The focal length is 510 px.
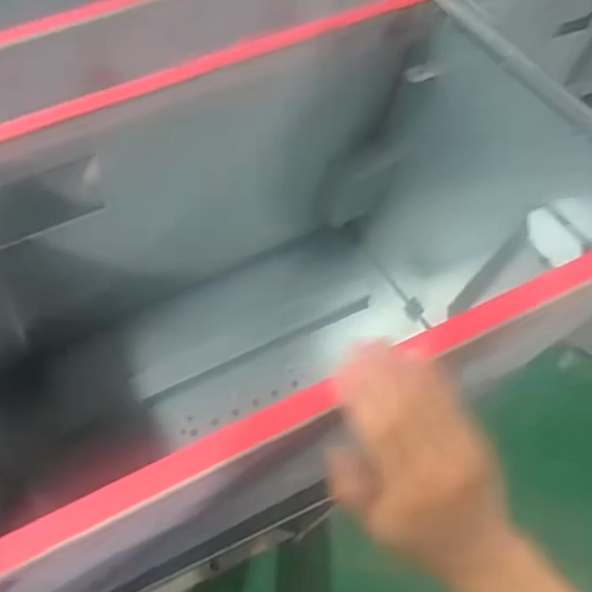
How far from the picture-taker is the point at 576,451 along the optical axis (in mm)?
1481

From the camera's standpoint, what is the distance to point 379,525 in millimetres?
287

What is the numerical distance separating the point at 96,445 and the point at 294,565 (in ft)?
2.78

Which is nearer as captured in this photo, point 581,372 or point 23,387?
point 23,387

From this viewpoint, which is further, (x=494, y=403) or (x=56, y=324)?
(x=494, y=403)

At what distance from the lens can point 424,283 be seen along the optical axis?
75.6cm

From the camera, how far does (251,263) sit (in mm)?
660

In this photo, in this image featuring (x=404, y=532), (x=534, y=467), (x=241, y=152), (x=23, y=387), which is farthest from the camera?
(x=534, y=467)

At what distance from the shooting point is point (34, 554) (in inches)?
8.59

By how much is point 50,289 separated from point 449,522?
1.393ft

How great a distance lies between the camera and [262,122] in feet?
1.81

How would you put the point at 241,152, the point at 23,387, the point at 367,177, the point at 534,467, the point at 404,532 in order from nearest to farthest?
the point at 404,532 < the point at 23,387 < the point at 241,152 < the point at 367,177 < the point at 534,467

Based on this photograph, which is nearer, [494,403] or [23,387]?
[23,387]

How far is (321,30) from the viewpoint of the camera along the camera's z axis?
0.52 meters

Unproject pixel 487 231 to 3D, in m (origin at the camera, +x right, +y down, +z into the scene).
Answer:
(0.220, -0.070, 0.706)

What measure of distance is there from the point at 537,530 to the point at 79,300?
1394 mm

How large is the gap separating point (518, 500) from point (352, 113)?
4.183 feet

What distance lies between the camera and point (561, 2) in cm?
164.2

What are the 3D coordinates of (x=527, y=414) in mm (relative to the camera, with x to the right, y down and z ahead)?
(598, 334, 1508)

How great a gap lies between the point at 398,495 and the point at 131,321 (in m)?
0.40

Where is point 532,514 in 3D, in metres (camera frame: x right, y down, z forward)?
(0.606, 0.594, 1.456)

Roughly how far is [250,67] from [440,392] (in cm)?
35.9

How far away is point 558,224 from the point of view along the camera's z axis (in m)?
0.51
